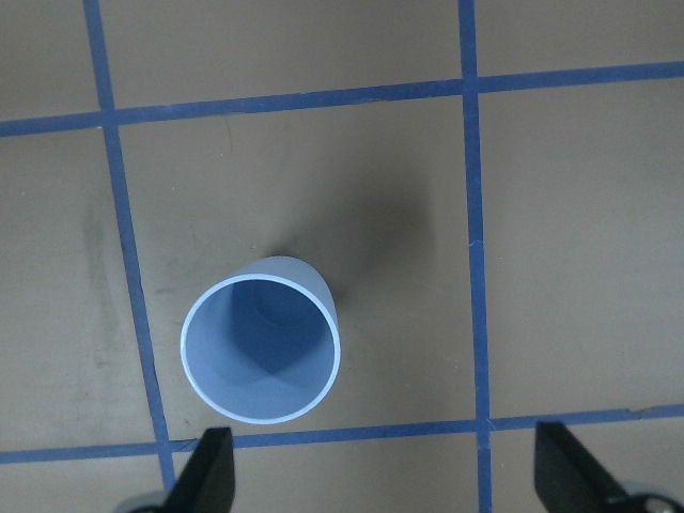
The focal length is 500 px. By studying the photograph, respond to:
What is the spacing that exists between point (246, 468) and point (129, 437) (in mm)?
89

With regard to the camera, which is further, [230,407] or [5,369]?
[5,369]

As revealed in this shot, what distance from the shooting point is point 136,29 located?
0.31 meters

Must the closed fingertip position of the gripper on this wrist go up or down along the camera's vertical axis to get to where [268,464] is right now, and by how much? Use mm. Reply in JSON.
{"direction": "down", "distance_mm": 96}

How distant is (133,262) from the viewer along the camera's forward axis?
33.8 centimetres

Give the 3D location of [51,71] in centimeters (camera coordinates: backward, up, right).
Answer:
(-31.2, 11.8, -18.4)

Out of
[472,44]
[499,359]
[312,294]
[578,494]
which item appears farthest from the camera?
[499,359]

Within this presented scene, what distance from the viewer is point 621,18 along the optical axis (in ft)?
0.99

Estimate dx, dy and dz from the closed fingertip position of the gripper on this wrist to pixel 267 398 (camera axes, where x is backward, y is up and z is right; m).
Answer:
(-0.106, -0.017, -0.053)

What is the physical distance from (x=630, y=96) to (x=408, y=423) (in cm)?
26.5

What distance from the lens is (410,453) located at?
1.202 feet

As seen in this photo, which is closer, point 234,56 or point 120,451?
point 234,56

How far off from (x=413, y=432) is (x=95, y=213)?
26.9 cm

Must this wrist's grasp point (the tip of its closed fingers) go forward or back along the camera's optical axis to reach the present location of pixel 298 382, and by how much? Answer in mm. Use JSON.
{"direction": "forward", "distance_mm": 119}

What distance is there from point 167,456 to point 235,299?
5.77 inches

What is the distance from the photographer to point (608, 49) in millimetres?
307

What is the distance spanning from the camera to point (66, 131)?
32.0 cm

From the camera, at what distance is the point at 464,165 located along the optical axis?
323 millimetres

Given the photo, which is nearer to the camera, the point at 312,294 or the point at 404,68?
the point at 312,294

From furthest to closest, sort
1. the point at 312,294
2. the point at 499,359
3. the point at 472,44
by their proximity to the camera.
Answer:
the point at 499,359
the point at 472,44
the point at 312,294

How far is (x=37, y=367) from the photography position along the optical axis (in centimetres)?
35.5

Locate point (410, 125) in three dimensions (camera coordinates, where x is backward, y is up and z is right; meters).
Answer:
(-0.318, 0.085, 0.043)

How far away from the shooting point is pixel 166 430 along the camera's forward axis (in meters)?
0.36

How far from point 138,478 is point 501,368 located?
0.28 m

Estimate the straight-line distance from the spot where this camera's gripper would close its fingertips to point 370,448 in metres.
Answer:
0.22

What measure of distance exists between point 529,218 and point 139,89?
10.47 inches

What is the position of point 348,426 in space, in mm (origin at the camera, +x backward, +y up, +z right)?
(-363, -123, 4)
